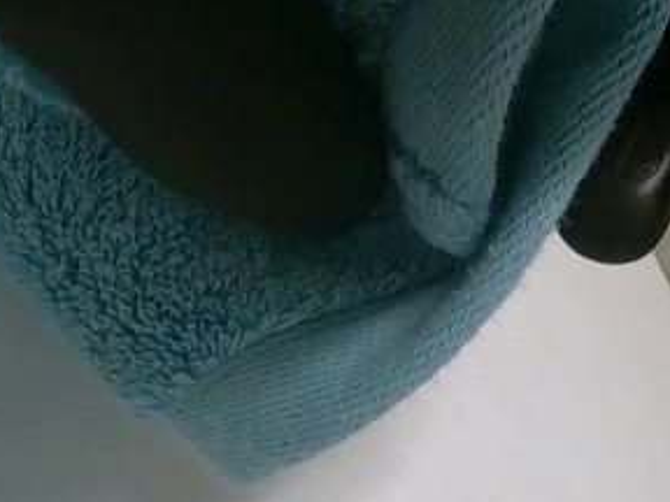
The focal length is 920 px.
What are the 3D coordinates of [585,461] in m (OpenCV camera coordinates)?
(0.099, 0.083, 0.351)

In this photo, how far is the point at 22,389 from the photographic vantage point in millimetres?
173

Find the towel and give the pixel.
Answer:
(445,82)

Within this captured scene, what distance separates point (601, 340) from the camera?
43.5 cm

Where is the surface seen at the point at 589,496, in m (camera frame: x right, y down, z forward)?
(0.098, 0.094, 0.339)

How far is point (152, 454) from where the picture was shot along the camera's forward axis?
0.619 ft

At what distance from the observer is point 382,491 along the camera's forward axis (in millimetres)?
241

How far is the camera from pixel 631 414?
1.374ft

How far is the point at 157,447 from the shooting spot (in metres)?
0.191

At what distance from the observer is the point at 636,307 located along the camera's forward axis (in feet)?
1.679

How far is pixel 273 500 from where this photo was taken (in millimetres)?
209
